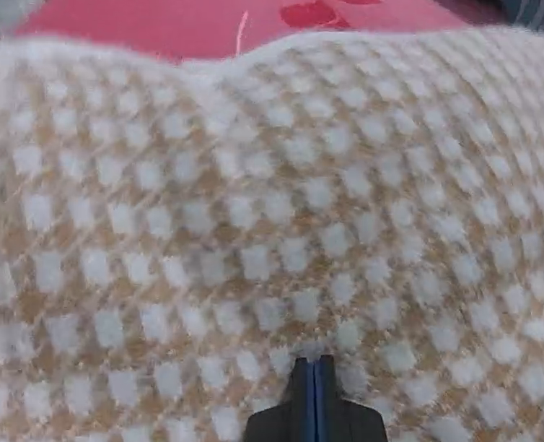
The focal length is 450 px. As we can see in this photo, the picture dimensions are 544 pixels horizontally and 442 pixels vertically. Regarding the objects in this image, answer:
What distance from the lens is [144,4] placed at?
0.996ft

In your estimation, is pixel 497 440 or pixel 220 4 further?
pixel 220 4

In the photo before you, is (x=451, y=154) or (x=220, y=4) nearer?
(x=451, y=154)

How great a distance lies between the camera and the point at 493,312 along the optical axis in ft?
0.386

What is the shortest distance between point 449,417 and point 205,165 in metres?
0.097

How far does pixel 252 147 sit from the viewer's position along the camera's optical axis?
12.7cm

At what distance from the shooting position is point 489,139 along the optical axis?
0.137 m

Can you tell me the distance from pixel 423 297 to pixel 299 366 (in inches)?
1.59

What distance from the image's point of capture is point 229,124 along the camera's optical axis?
0.130 meters

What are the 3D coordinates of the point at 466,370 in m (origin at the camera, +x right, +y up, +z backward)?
(0.054, -0.041, -0.108)

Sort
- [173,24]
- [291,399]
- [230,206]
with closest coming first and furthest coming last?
[291,399] → [230,206] → [173,24]

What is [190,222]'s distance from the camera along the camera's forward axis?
11.8 cm

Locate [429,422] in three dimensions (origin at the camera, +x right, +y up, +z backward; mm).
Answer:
(41, -52, -101)

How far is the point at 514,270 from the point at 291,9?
26.3 centimetres

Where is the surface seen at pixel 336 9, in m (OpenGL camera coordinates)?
(0.049, 0.170, -0.323)

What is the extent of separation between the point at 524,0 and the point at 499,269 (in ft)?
1.214

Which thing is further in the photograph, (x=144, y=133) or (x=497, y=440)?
(x=144, y=133)

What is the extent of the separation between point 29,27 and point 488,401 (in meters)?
0.360

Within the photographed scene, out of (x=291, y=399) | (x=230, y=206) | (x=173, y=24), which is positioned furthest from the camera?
(x=173, y=24)

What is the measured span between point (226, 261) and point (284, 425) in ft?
0.153

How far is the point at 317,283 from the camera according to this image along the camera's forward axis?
117mm

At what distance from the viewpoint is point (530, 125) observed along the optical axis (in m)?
0.146

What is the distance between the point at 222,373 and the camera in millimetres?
104
